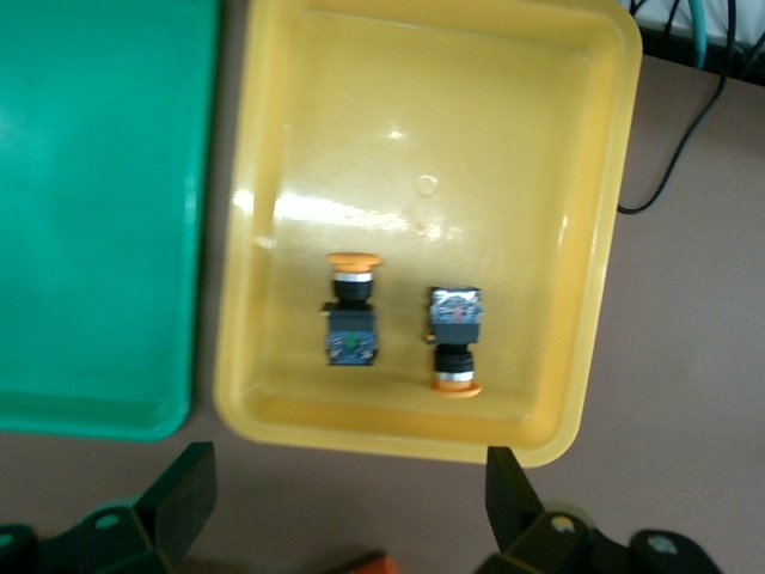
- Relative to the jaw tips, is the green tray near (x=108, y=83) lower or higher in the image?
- Higher
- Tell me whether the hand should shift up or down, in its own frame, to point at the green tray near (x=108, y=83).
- Up
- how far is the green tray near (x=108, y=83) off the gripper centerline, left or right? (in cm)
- Left by 18.5 centimetres
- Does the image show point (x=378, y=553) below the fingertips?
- Yes
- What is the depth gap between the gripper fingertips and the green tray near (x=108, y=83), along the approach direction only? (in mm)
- 187 millimetres
